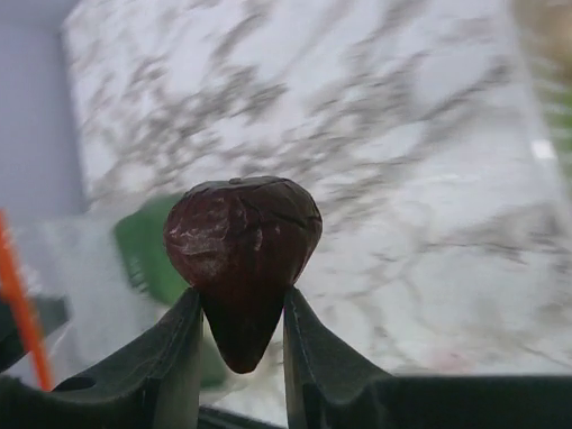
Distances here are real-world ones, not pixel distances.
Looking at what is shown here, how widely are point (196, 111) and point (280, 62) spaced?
15.7cm

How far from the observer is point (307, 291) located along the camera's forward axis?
0.47 m

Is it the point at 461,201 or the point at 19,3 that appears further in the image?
the point at 19,3

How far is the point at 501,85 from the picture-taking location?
0.33 metres

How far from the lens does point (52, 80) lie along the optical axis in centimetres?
88.9

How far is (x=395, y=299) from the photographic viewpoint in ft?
1.31

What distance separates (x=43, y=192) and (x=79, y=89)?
0.21 meters

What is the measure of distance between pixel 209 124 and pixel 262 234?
1.510 ft

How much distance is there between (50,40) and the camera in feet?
2.95

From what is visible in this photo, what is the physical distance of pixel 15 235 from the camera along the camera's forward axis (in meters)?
0.35

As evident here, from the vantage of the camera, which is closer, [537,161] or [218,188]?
[218,188]

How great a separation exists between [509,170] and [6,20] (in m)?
0.93

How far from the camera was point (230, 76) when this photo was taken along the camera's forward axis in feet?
1.73

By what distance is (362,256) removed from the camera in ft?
1.37

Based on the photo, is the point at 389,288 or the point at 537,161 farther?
the point at 389,288

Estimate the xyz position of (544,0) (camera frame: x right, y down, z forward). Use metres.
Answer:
(0.145, -0.120, 0.258)

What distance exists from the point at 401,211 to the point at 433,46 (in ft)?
0.44

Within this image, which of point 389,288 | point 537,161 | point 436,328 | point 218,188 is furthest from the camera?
point 389,288

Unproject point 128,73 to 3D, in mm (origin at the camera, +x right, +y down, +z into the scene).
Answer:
(-249, -223, 694)

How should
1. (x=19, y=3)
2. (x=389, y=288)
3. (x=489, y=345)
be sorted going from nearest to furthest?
(x=489, y=345) → (x=389, y=288) → (x=19, y=3)

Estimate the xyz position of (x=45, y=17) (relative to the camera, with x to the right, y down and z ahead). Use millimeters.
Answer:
(-471, -386, 852)

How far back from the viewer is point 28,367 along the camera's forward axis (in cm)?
52.8

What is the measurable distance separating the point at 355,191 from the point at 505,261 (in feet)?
0.47
